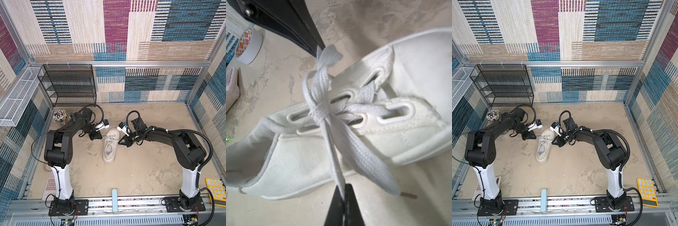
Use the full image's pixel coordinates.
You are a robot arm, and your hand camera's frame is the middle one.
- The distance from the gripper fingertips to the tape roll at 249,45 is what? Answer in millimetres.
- 398 mm away.
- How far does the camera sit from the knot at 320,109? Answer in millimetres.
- The depth is 94 mm.
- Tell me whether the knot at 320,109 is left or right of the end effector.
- For the knot at 320,109, it's left.
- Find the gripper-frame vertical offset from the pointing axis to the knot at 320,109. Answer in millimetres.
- The knot at 320,109 is 50 mm up.
